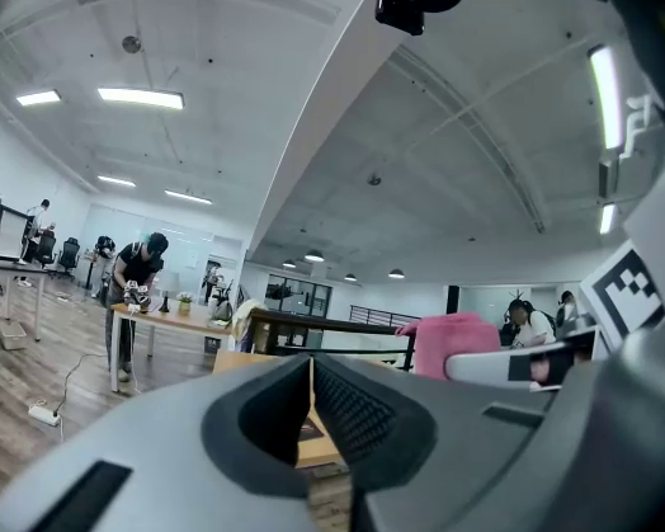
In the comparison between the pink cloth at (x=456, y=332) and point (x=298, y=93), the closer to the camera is the pink cloth at (x=456, y=332).
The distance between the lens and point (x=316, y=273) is 6.31 m.
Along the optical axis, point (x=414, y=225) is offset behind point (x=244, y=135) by 2.23 m.
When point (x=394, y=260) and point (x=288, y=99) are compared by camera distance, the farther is point (x=394, y=260).
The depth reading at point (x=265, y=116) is 2.39 m.
